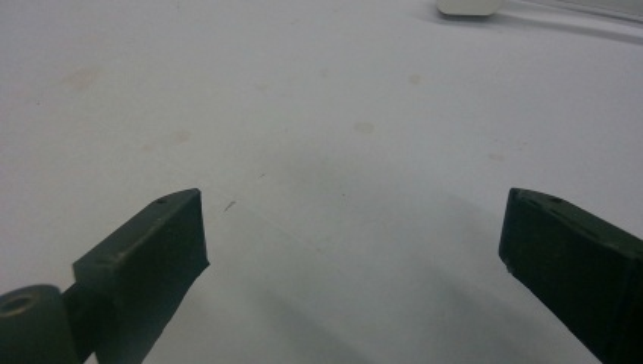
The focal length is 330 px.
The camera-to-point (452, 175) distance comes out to 14 centimetres.
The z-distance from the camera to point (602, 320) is 6 centimetres.
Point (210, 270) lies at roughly 12 centimetres from the camera.
